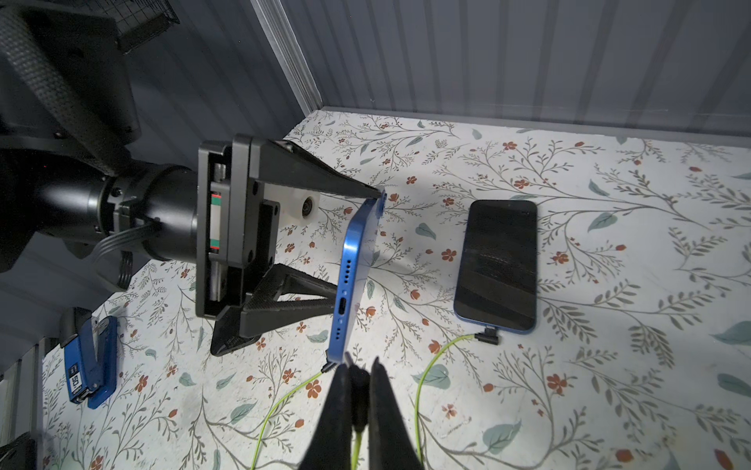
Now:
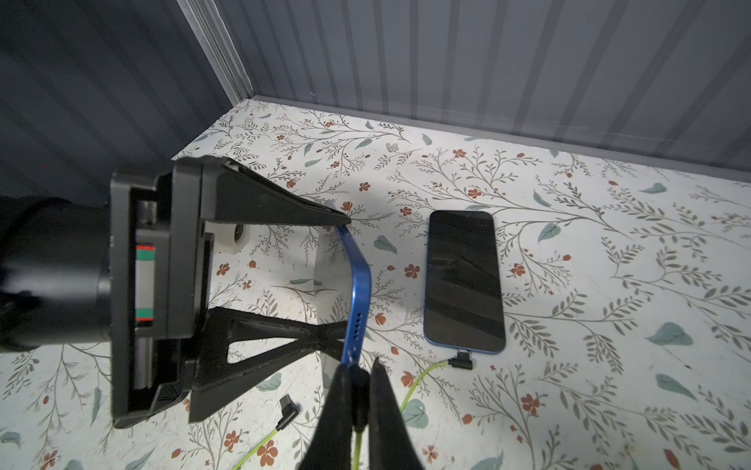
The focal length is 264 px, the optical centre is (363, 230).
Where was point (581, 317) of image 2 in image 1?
[629, 308]
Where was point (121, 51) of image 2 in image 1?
[226, 79]
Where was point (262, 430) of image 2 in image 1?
[311, 371]
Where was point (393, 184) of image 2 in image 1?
[439, 177]
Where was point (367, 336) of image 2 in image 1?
[401, 306]
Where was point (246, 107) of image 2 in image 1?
[315, 117]
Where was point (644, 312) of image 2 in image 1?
[714, 308]
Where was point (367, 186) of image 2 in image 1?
[414, 179]
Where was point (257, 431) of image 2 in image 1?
[307, 371]
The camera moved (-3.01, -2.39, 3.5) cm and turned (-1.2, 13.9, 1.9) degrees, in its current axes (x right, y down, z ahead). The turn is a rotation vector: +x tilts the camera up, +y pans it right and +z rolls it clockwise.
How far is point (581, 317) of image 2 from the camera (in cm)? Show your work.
In image 1: (629, 308)
Lens distortion: small
Corrected for the turn = (629, 308) rotated by (1.2, -13.9, -1.9) degrees = (524, 283)
Shift in x = 524 - 581 = -57 px
Pixels from centre = 524 - 363 = 161 px
Depth = (focal length * move right - pixels from centre * move ahead) / shift = (264 * (-3.01) - 161 * 3.5) / (-57) = (-794.64 - 563.5) / (-57) = -1358.14 / (-57) = 23.8 cm
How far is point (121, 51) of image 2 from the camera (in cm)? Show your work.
In image 1: (226, 79)
Lens distortion: small, but non-square pixels can throw off triangulation
Depth by eye ≈ 45.2 cm
